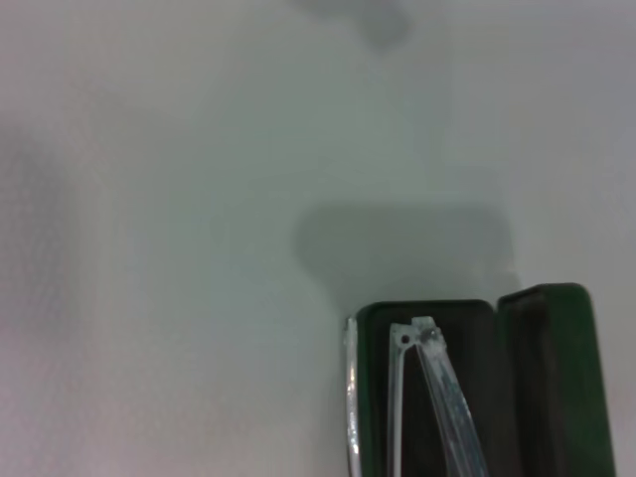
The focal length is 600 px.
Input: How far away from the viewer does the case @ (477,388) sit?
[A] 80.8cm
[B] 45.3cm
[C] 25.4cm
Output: C
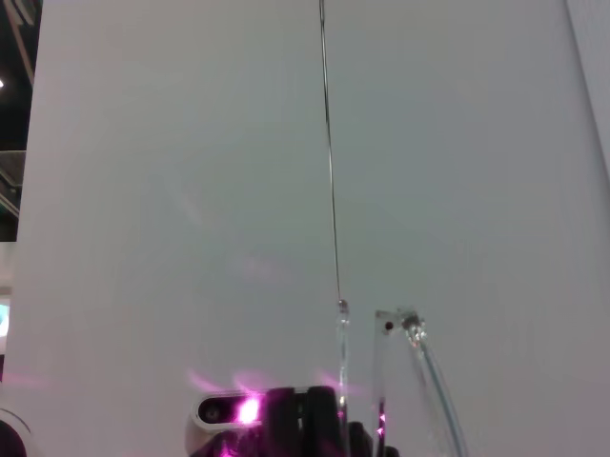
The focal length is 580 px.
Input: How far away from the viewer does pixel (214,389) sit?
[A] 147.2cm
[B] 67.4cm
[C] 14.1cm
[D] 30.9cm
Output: B
